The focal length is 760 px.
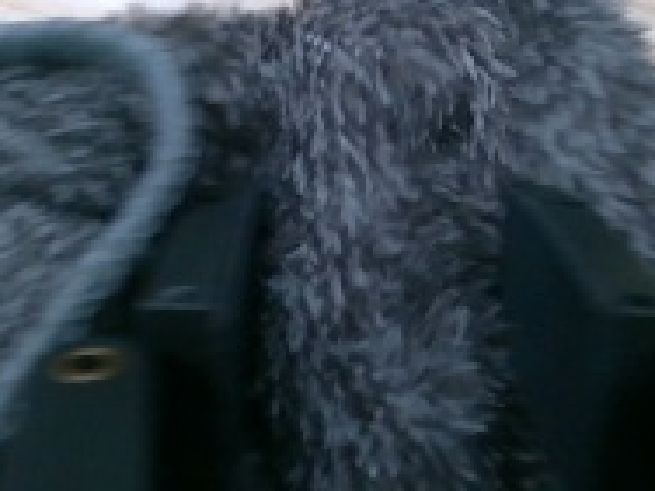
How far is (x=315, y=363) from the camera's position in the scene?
7.8cm

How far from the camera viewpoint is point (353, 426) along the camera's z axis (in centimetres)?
7.6

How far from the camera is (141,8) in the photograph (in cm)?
13.9

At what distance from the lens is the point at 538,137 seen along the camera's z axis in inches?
3.50

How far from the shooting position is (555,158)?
3.47 inches

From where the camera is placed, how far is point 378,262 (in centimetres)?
8.1

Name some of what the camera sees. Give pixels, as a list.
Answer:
- grey cloth (388, 200)

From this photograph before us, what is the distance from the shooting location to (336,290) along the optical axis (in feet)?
0.263

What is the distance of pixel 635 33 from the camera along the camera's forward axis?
13.4cm
